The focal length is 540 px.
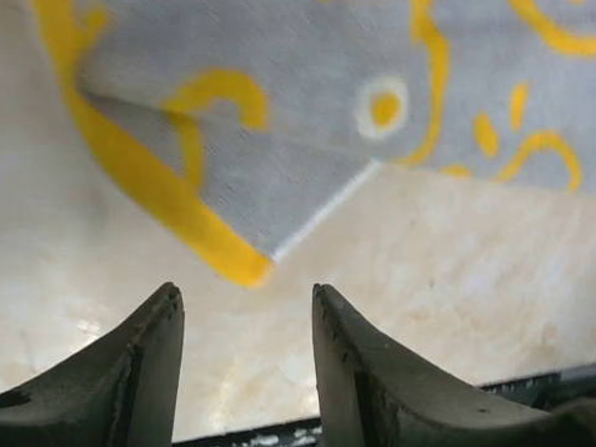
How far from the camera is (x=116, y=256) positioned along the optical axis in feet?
0.55

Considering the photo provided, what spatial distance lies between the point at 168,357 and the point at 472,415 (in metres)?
0.07

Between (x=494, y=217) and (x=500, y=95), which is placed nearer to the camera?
(x=500, y=95)

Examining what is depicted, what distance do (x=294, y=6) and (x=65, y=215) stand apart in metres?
0.09

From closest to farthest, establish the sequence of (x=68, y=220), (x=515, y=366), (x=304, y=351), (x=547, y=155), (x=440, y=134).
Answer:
1. (x=68, y=220)
2. (x=440, y=134)
3. (x=304, y=351)
4. (x=547, y=155)
5. (x=515, y=366)

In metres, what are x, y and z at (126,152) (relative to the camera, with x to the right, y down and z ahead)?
(-0.049, -0.020, 0.151)

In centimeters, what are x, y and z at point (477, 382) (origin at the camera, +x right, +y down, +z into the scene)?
(12.2, 10.9, 38.2)

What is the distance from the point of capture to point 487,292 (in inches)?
12.55

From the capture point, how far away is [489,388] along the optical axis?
39.6 centimetres

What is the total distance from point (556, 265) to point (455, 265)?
0.10 meters

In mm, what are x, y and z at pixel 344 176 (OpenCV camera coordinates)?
(17, -18, 205)

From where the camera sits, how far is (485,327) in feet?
1.12

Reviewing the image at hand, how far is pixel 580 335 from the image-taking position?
44.2 cm

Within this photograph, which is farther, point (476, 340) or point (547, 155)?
point (476, 340)

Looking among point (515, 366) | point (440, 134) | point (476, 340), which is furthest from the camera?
point (515, 366)

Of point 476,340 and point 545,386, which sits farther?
point 545,386

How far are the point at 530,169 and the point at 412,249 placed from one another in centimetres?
7.4

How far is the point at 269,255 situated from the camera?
0.671ft

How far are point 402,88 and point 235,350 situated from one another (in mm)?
122

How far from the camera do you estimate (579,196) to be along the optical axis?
317 mm

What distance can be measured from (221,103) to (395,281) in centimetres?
13.8

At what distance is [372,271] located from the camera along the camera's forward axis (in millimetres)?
247

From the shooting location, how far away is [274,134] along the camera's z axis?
0.580 ft
